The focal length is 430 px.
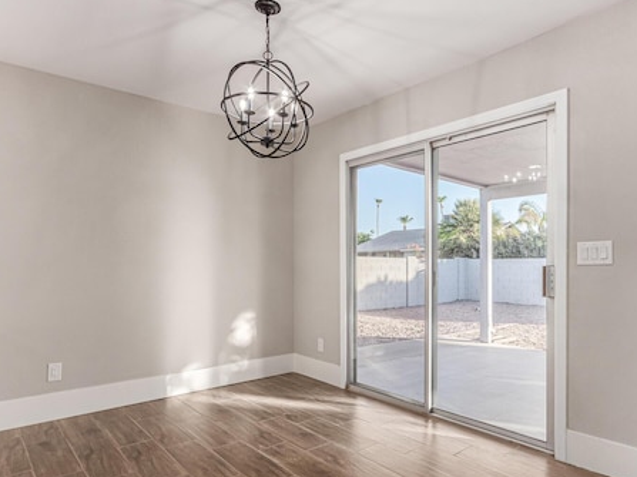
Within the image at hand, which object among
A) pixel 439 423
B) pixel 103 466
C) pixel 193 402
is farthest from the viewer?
pixel 193 402

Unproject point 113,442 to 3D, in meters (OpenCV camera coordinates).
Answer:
(-1.33, 1.34, 2.90)

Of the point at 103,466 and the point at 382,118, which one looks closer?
the point at 103,466

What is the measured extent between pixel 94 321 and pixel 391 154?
2.76 meters

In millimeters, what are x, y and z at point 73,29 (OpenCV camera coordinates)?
(-1461, -1256, 2851)

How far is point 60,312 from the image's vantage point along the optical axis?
345 centimetres

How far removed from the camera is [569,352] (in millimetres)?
2376

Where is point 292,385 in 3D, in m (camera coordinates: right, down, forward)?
(-0.23, 1.41, 4.11)

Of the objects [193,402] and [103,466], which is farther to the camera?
[193,402]

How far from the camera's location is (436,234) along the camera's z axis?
11.1 ft

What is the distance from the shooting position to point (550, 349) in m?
2.49

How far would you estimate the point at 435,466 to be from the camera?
236 centimetres

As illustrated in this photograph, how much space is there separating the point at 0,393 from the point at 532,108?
4062mm

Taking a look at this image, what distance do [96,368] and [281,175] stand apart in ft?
8.03

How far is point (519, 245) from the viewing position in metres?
2.78

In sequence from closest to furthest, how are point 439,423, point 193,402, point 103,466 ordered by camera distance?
1. point 103,466
2. point 439,423
3. point 193,402

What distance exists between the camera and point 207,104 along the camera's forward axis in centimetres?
406

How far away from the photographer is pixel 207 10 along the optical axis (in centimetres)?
259

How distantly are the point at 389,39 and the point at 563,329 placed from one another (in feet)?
6.89

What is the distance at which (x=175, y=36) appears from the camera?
2.89 meters

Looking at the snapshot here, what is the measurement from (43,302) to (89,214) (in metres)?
0.74

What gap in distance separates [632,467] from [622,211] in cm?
136

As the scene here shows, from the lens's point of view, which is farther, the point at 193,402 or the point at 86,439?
the point at 193,402
